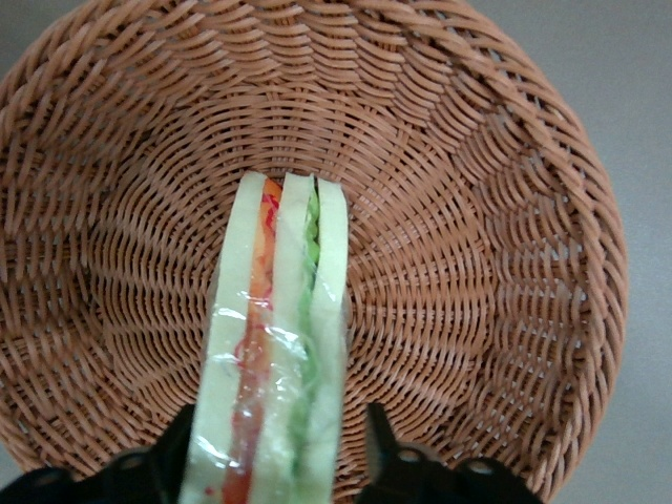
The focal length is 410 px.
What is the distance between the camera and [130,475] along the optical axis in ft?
0.329

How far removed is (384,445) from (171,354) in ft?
0.475

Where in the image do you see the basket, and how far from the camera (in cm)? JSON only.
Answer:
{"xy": [474, 264], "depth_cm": 20.3}

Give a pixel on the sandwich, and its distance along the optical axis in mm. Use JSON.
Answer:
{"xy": [276, 347], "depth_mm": 140}

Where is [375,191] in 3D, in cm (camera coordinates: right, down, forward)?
(1.8, -3.2, 19.7)

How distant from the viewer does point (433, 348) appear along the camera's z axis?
0.211 m

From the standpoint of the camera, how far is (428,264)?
0.659 feet

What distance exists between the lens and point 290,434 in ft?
0.425

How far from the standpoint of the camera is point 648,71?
194mm

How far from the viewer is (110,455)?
0.218 m

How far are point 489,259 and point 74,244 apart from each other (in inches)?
8.41

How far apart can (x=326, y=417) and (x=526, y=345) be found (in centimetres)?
11.0

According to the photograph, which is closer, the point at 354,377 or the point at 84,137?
the point at 84,137

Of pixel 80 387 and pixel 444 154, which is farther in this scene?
pixel 80 387

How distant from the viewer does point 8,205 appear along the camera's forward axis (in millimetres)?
180

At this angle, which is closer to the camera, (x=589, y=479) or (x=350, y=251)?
(x=350, y=251)

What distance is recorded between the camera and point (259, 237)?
158 millimetres

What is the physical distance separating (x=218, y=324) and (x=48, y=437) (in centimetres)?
14.1

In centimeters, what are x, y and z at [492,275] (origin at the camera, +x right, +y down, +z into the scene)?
(7.8, 0.9, 20.5)
